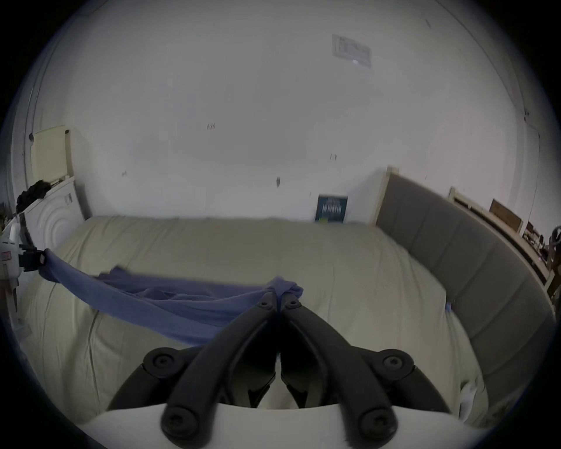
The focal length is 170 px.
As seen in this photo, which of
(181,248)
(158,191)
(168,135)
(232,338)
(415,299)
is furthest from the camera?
(158,191)

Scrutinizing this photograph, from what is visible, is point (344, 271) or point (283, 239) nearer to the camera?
point (344, 271)

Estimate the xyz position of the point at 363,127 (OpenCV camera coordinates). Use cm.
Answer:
(43.7, -50.9, 70.5)

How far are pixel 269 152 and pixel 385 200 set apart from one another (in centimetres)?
66.5

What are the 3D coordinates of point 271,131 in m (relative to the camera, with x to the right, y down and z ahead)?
(-0.042, -0.445, 0.711)

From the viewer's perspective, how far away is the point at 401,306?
37.1 cm

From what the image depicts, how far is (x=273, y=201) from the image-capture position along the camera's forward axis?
35.06 inches

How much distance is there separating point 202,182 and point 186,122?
13.24 inches

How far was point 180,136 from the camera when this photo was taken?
675 mm

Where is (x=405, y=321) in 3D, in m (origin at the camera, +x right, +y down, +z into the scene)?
(0.348, 0.271, 0.325)

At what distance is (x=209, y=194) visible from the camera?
0.844m

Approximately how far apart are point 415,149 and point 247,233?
1123mm

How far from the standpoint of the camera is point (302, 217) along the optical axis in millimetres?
949

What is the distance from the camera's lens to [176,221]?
77.3cm

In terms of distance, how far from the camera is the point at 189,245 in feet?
1.978

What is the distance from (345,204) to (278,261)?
22.88 inches

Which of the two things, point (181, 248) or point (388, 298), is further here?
point (181, 248)

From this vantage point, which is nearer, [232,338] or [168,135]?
[232,338]

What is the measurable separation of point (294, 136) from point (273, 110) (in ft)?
0.546

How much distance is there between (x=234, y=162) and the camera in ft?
2.536

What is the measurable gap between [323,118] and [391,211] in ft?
1.891

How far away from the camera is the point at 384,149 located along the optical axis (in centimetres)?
75.9

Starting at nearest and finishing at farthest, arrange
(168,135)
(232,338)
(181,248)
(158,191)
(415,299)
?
(232,338) → (415,299) → (181,248) → (168,135) → (158,191)
